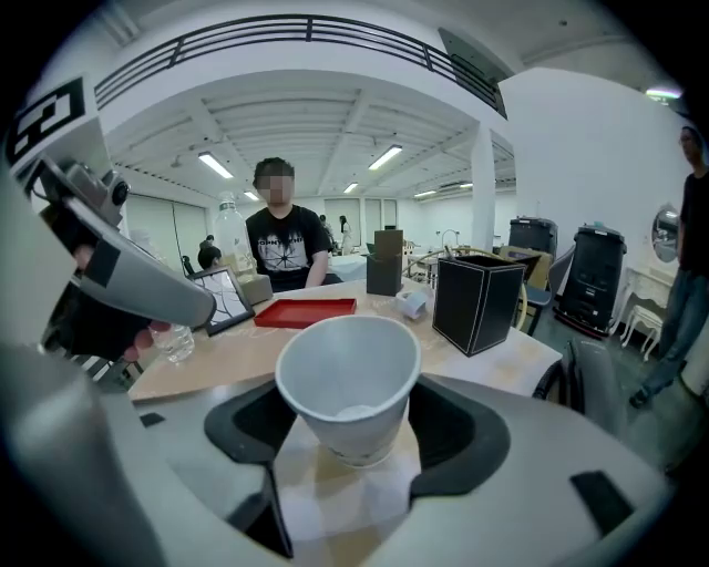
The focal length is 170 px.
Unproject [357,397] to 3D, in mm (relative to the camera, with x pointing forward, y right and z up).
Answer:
(124, 2, -91)

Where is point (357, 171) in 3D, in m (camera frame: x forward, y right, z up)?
(3.806, 0.054, 3.008)

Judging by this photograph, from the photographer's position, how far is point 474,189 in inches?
71.27

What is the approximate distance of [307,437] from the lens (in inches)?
4.41

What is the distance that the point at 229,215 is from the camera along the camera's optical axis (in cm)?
34.9

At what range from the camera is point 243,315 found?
0.323 m

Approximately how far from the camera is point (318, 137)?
7.315 ft

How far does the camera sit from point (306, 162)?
306.0cm

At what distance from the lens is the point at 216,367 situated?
0.188 metres

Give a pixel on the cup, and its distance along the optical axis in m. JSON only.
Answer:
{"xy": [348, 388], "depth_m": 0.122}

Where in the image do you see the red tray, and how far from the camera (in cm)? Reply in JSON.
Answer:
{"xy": [304, 311], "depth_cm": 34.7}

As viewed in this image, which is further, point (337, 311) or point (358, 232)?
point (358, 232)

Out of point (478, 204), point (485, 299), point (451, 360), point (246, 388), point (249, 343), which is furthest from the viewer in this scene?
point (478, 204)

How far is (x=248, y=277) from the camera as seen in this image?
0.397 metres

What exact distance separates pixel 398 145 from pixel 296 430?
3.350 meters

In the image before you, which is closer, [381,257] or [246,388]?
[246,388]

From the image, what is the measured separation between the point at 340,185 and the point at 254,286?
188.61 inches

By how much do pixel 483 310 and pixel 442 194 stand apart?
229.63 inches

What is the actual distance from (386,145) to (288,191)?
10.142 ft
